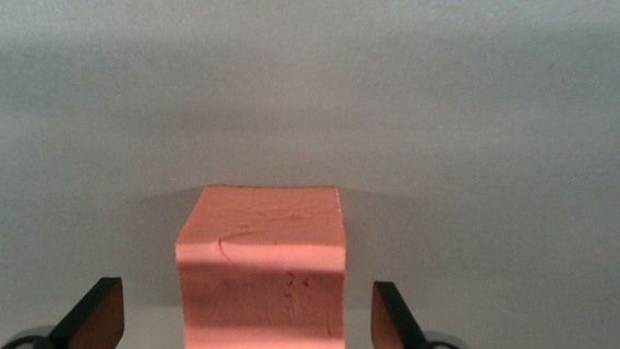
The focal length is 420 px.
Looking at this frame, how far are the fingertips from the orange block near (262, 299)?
Approximately 0.019 meters.
